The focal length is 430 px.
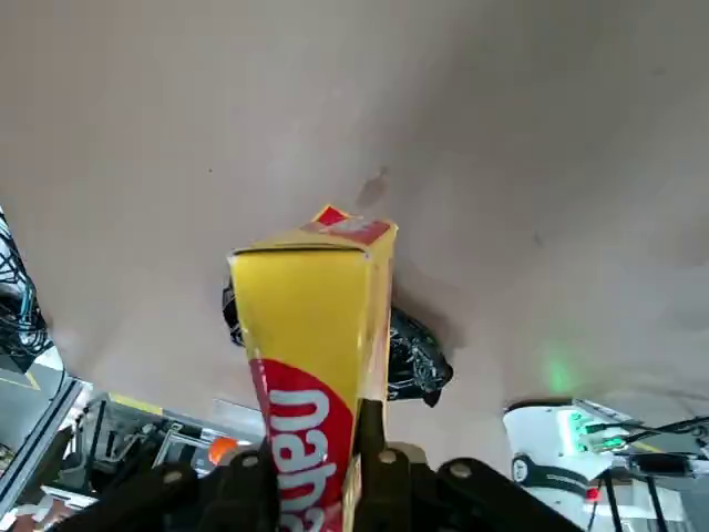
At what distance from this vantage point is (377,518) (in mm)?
80

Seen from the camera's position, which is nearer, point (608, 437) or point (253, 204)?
point (253, 204)

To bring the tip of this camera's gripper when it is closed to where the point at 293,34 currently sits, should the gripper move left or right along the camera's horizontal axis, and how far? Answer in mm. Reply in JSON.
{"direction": "left", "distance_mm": 47}

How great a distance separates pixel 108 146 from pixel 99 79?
0.292 ft

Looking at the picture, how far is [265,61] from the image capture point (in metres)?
0.397

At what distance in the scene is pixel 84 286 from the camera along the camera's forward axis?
762 mm

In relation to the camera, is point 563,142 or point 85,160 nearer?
point 563,142

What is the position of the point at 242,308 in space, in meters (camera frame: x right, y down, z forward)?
(-0.028, 0.010, 0.105)

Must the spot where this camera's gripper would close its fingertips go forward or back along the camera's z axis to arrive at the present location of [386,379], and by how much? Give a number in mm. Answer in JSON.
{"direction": "forward", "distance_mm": 58}

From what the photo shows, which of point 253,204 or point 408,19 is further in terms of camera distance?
point 253,204

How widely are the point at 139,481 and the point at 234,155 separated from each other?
431 millimetres

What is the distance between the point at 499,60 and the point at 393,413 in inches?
30.41

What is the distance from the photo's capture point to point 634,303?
1.826ft

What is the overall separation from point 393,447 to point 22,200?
0.713 m

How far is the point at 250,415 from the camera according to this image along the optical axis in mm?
1087

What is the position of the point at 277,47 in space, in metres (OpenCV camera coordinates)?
(-0.071, -0.200, 0.385)

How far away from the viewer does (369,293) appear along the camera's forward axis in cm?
10.5

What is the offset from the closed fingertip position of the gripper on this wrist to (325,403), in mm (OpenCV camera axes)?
(1, -20, -48)

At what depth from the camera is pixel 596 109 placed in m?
0.378

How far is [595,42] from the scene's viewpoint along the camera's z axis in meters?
0.339

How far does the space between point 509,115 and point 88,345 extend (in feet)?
3.206

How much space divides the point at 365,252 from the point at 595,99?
0.369m

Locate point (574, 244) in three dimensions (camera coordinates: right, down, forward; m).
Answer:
(0.256, -0.028, 0.500)

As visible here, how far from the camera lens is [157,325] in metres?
0.825

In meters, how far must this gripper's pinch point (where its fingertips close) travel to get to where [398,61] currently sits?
0.327

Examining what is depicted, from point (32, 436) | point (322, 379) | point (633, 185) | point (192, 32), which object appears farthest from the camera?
point (32, 436)

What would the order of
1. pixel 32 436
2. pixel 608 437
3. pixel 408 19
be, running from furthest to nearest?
pixel 32 436
pixel 608 437
pixel 408 19
